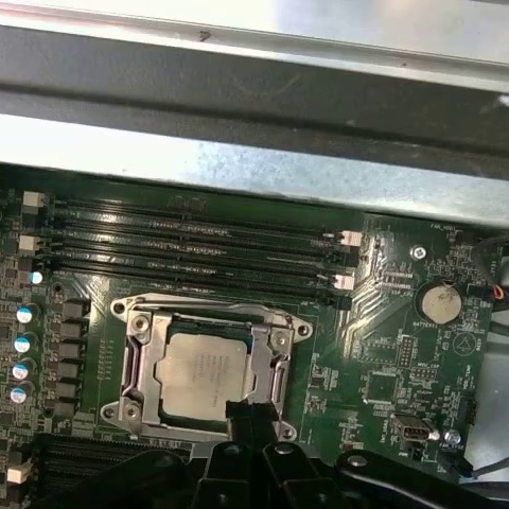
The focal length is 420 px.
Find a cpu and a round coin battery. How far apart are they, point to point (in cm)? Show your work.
Cpu: pixel (205, 372), depth ≈ 21.1 cm
Round coin battery: pixel (439, 304), depth ≈ 21.0 cm
Difference across the image ≈ 12.3 cm
Depth difference = 21.1 − 21.0 = 0.1 cm
Straight-line distance = √(difference across the image² + depth difference²) = √(12.3² + 0.1²) = 12.3 cm
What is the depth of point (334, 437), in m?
0.22
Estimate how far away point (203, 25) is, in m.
0.21
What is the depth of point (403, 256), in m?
0.21
